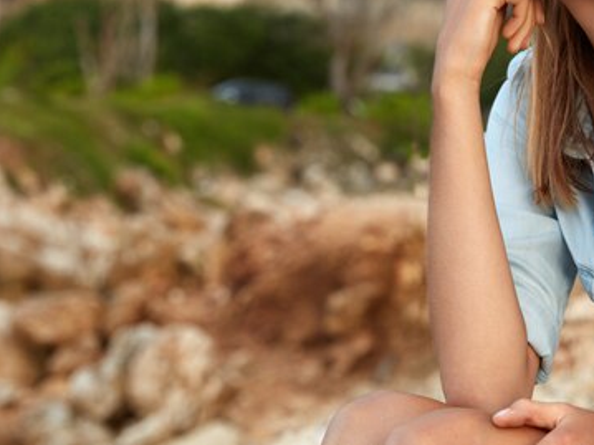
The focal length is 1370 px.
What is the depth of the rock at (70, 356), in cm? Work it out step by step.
Edge pixels: (46, 368), (100, 341)
Physical span ≈ 31.3 cm
Span in pixels = √((100 − 46)² + (368 − 341)²) = 60 px
Depth = focal length × physical span / span in pixels = 1370 × 31.3 / 60 = 714.7 cm
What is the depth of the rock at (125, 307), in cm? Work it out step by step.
Edge pixels: (141, 283), (108, 334)
Physical span ≈ 35.2 cm
Span in pixels = √((141 − 108)² + (334 − 283)²) = 61 px
Depth = focal length × physical span / span in pixels = 1370 × 35.2 / 61 = 790.6 cm
